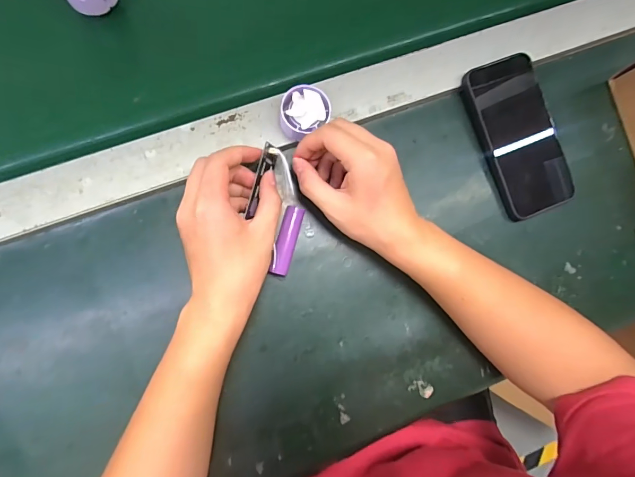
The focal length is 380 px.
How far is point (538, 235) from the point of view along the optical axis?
1.330ft

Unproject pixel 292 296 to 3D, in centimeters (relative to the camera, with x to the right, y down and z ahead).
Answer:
(-2.5, 5.6, 36.8)

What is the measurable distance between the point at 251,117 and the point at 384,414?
1.046 feet

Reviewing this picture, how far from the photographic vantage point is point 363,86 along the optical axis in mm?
382

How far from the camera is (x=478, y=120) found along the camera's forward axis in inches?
15.36

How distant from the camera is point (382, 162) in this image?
31.0cm

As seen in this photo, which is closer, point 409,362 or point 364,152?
point 364,152

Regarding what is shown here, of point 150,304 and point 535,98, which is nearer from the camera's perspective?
point 150,304

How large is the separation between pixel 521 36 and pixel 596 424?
37.3cm

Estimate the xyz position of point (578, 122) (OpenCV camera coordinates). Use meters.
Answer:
(0.289, -0.128, 0.417)

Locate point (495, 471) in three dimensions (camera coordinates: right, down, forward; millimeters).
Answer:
(155, 202, 327)

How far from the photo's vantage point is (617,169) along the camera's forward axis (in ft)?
1.35

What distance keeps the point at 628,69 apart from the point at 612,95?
2.9 cm

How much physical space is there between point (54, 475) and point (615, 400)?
0.48m

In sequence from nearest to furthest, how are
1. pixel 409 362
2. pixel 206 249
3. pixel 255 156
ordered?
pixel 206 249, pixel 255 156, pixel 409 362

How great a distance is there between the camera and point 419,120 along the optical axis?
38.8 centimetres

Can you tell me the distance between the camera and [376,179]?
310 millimetres

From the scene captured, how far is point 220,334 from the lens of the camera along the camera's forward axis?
30.0 cm

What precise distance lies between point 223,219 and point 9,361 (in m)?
0.24

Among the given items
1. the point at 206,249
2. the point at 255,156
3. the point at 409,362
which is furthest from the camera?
the point at 409,362

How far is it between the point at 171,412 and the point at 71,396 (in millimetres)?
119

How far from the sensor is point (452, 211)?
1.316 ft

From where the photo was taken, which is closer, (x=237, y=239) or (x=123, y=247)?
(x=237, y=239)
